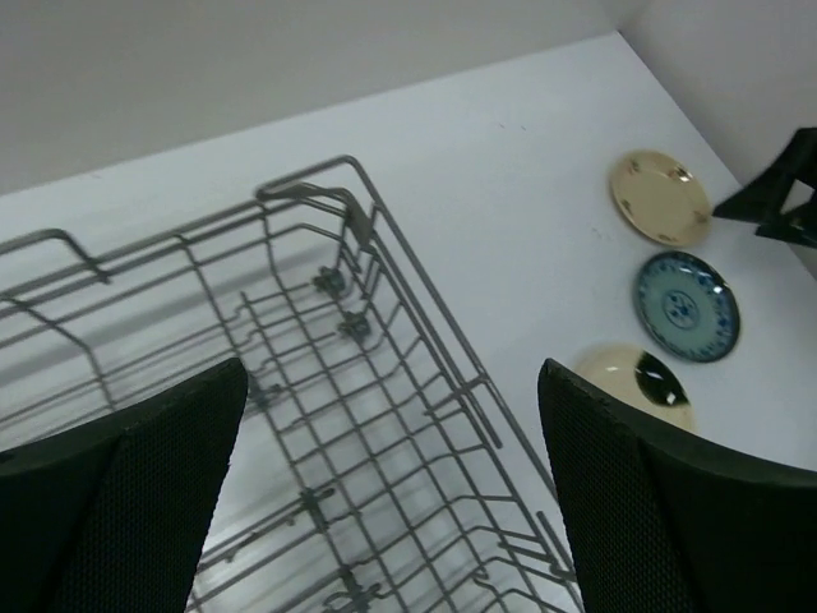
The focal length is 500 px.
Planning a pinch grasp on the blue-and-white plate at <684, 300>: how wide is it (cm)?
Probably around 14.7 cm.

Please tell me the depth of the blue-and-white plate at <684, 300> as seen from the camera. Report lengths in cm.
It's about 63.7 cm away.

